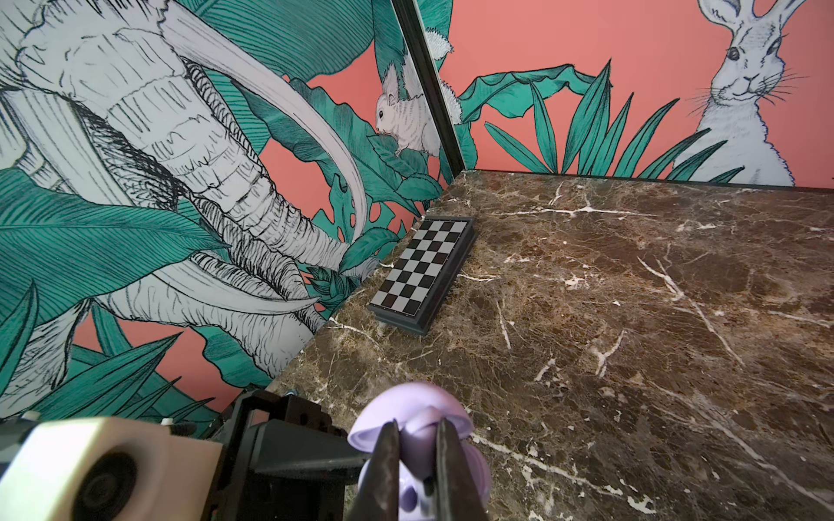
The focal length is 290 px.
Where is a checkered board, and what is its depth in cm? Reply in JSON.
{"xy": [406, 301], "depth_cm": 52.7}
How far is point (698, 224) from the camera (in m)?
0.43
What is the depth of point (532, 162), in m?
0.69
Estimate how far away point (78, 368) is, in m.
0.43
